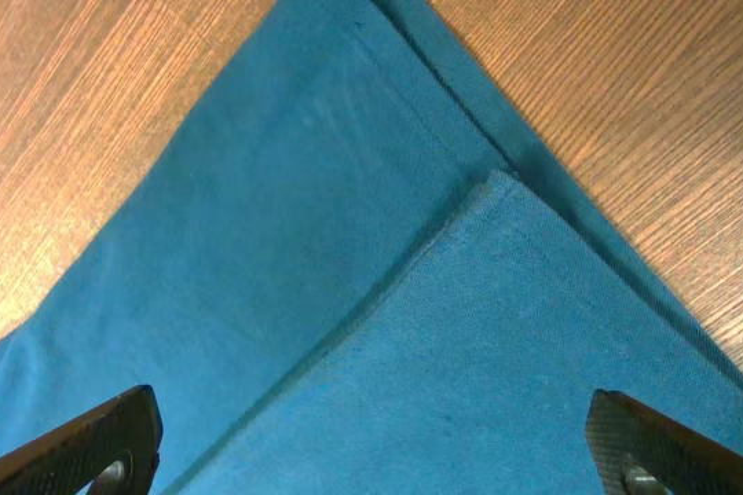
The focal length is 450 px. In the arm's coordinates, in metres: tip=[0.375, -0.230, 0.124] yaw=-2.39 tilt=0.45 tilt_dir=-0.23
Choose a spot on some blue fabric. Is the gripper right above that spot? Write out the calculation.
Blue fabric: pixel (350, 125)
Where the gripper would land: (453, 303)
Error right in the picture ≈ -0.054 m
Error up in the picture ≈ 0.089 m
Picture right, in the arm's axes = (cos(yaw), sin(yaw)) = (cos(-2.39), sin(-2.39)) = (-0.731, -0.683)
Picture up, in the arm's axes = (-sin(yaw), cos(yaw)) = (0.683, -0.731)
Move = error right · picture right + error up · picture up = -0.054 · (-0.731, -0.683) + 0.089 · (0.683, -0.731) = (0.100, -0.028) m
Goal = tip + move = (0.375, -0.230) + (0.100, -0.028) = (0.475, -0.258) m
Distance to move = √(0.100² + (-0.028)²) = 0.104 m
Lined up (within 0.02 m)? 0.104 ≥ 0.02, so no
